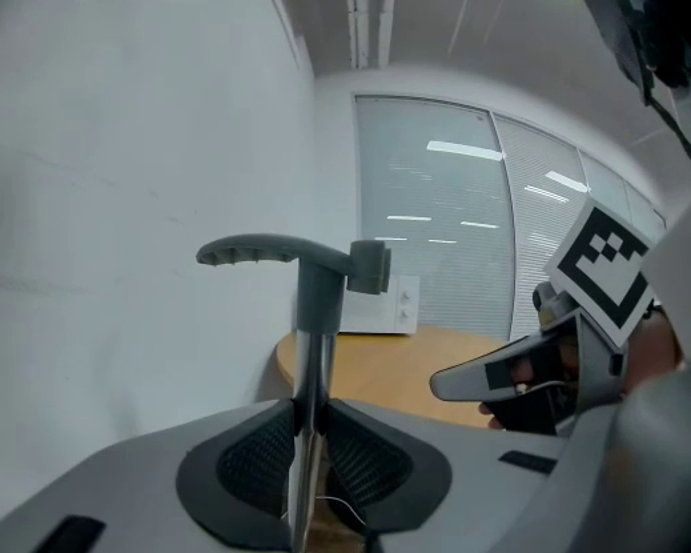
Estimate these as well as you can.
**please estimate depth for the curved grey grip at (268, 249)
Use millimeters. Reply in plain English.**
From the lens, the curved grey grip at (268, 249) is about 87 mm away.

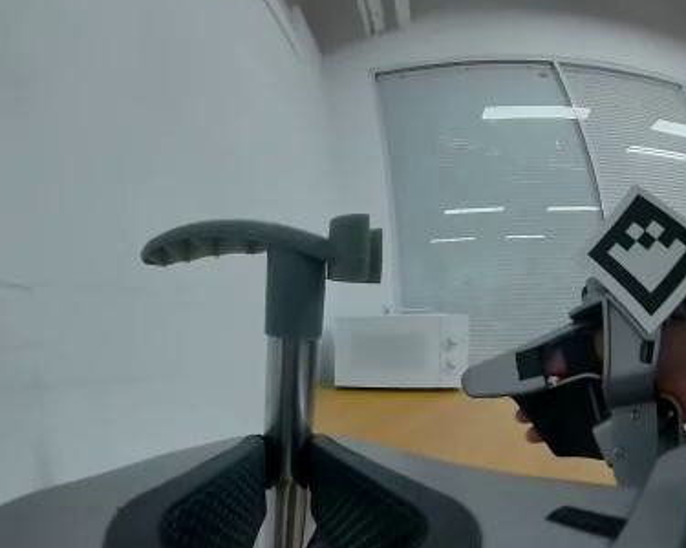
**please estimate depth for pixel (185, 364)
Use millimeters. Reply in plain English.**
From the lens, pixel (185, 364) is about 352 mm away.

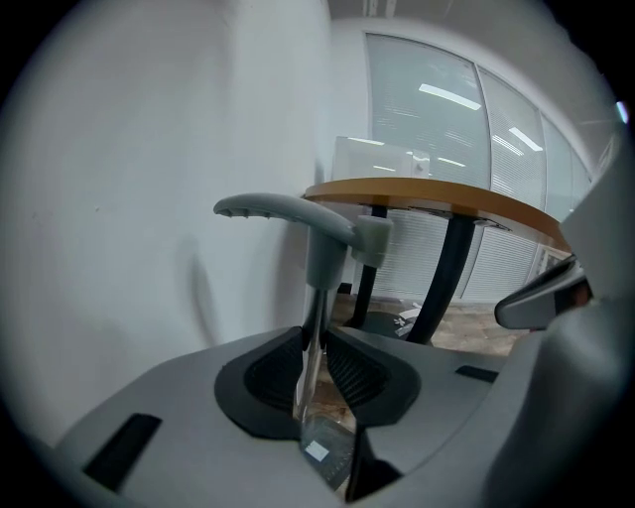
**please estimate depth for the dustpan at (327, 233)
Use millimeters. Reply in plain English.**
From the lens, the dustpan at (327, 233) is about 86 mm away.

